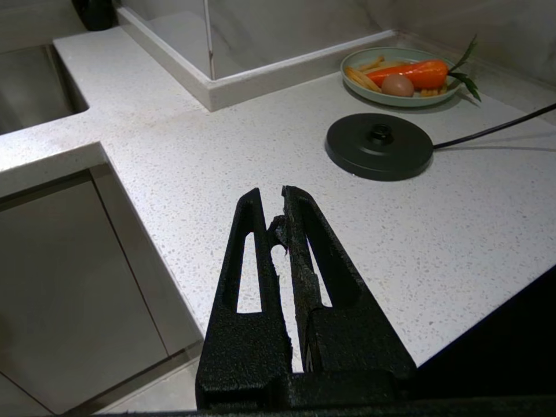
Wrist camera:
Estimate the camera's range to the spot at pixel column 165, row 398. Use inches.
43.0 inches

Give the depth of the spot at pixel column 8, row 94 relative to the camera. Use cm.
85.0 centimetres

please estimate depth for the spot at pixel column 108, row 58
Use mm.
752 millimetres

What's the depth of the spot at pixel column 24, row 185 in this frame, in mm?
516 millimetres

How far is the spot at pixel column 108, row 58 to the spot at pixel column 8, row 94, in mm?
312 millimetres

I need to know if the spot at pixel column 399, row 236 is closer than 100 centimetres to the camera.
yes

